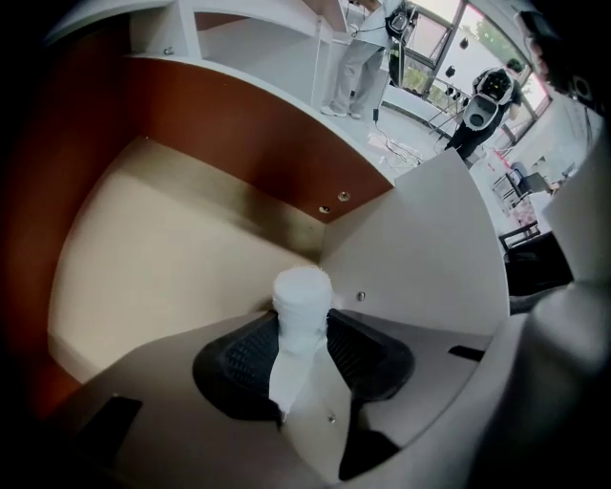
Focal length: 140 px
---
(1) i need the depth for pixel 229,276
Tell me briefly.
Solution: Maybe 12.1 cm.
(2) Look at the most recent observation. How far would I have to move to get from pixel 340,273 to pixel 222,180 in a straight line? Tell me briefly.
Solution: It comes to 15.2 cm.
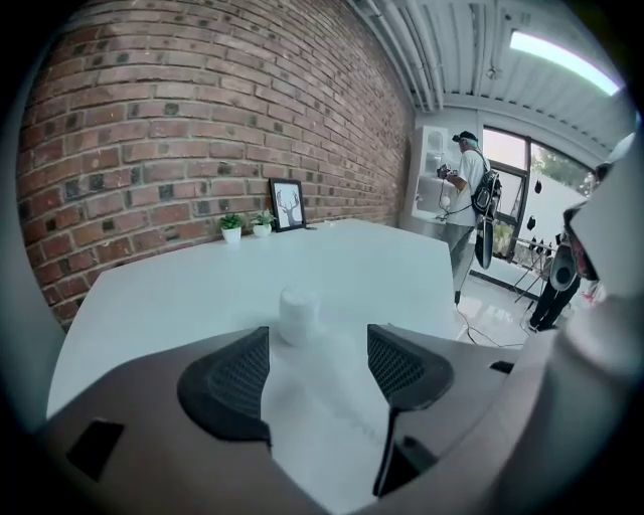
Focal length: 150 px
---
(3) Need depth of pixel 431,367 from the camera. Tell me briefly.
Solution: 4.2 cm, roughly.
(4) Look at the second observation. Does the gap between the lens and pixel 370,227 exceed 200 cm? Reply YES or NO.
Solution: NO
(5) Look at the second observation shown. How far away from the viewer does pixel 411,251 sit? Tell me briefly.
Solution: Around 48.2 cm.
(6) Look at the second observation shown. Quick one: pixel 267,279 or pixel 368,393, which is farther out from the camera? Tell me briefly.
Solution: Pixel 267,279, it's more distant.
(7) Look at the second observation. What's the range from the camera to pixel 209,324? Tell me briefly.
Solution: 15.9 cm from the camera.
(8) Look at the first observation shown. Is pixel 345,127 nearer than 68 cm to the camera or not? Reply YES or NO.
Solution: NO
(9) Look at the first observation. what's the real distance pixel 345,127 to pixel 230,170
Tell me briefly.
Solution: About 151.3 cm.
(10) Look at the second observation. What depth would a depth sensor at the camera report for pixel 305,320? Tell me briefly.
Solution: Looks like 14.2 cm.
